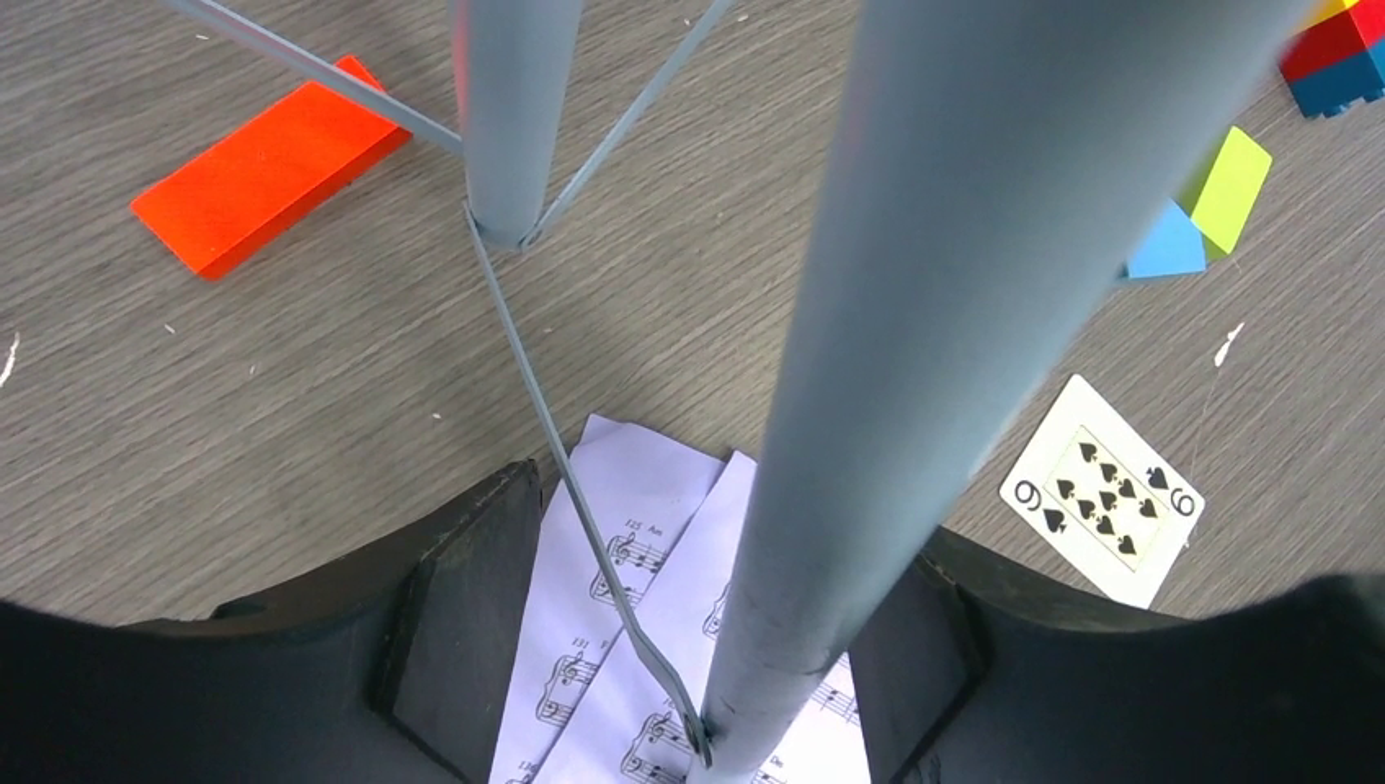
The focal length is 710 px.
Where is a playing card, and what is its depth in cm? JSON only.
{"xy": [1093, 489], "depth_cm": 28.9}
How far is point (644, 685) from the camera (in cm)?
23.3
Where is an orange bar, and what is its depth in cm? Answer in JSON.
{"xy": [227, 203], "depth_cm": 19.8}
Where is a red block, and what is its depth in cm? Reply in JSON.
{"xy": [1320, 36], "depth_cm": 31.3}
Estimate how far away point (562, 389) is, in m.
0.234
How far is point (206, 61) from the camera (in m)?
0.211
